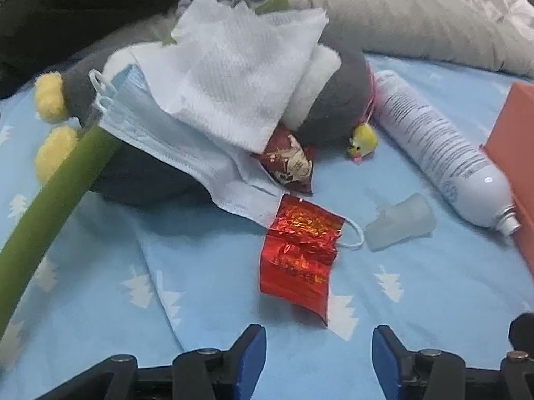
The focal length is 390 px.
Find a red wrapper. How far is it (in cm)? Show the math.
Location: (300, 255)
Opposite edges: (261, 251), (333, 263)
Span in the image = √((333 − 261)² + (263 − 251)²) = 73 px
Real span ≈ 5.5 cm
Distance from the camera = focal length × real span ÷ span in the image = 390 × 5.5 ÷ 73 = 29.4 cm
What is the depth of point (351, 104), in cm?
34.6
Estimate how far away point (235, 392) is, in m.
0.097
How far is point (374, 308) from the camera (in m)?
0.281
